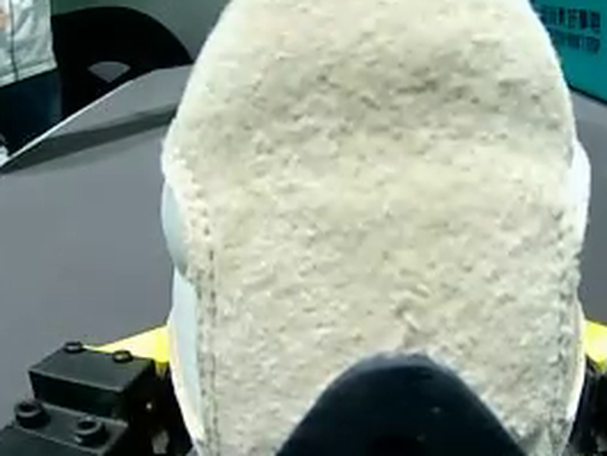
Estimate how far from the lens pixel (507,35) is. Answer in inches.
2.3 inches
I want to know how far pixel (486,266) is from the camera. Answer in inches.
2.4 inches
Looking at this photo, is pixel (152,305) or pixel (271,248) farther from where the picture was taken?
pixel (152,305)
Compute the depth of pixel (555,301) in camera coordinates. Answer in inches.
2.4 inches
